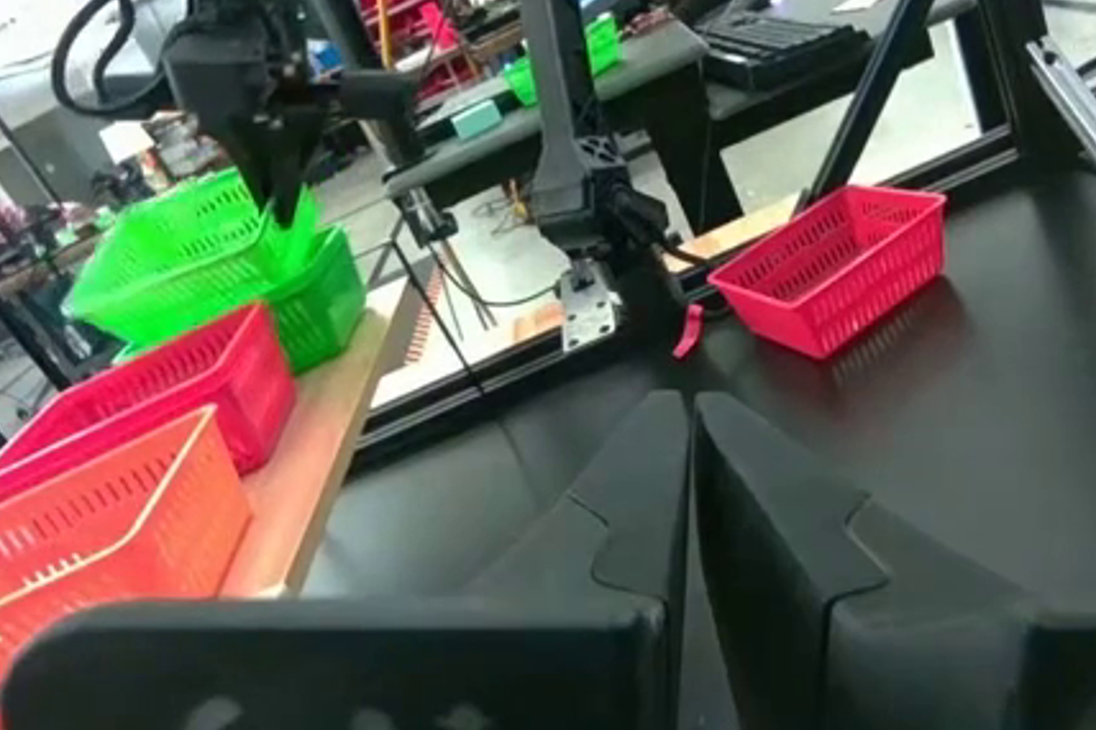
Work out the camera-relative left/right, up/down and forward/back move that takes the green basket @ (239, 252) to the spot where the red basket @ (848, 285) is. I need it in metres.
Right by 0.394 meters, down by 0.021 meters, forward by 0.056 meters
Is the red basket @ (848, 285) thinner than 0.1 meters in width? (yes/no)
No
